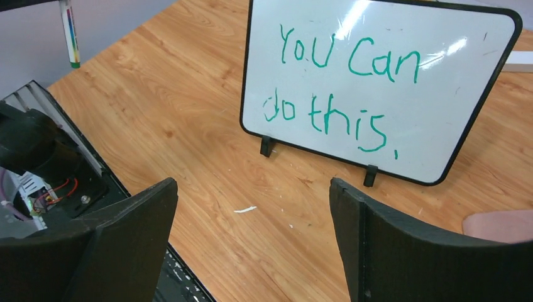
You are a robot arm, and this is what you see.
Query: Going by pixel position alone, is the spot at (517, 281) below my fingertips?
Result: Yes.
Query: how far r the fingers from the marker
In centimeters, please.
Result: Estimated at 27.7 cm.
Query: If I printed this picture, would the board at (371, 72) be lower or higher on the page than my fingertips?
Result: The board at (371, 72) is higher in the picture.
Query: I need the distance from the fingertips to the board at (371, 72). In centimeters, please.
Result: About 25.4 cm.
